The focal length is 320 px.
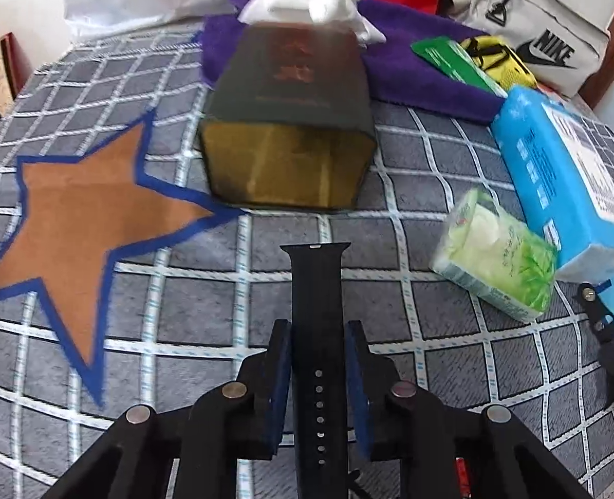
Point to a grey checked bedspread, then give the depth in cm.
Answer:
(218, 303), 14.3 cm

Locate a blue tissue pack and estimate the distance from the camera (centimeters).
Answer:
[568,180], 14.9 centimeters

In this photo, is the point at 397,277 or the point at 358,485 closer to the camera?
the point at 358,485

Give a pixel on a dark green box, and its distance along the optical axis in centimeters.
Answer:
(291,118), 12.2 centimeters

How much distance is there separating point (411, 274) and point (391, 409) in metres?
0.100

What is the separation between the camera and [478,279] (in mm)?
147

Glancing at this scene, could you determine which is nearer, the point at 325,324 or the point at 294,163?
the point at 325,324

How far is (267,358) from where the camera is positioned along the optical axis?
3.80 inches

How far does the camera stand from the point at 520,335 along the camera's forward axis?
0.151m

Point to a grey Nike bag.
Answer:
[537,26]

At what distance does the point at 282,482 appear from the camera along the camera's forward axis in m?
0.108

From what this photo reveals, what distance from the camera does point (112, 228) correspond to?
15.4cm

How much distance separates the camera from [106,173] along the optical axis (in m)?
0.171

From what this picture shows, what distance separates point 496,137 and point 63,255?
341 millimetres

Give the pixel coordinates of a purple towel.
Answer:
(422, 67)

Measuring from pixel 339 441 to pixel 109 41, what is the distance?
0.426 m

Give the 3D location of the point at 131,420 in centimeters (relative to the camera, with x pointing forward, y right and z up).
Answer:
(6.4, -4.6, -4.4)

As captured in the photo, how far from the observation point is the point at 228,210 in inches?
6.65

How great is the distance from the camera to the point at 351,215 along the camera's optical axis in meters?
0.177

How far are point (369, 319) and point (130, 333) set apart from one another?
11.5 cm

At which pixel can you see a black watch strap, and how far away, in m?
[316,273], 0.131 m

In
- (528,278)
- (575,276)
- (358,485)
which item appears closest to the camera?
(358,485)

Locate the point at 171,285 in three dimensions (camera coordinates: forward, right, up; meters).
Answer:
(0.143, -0.066, -0.018)
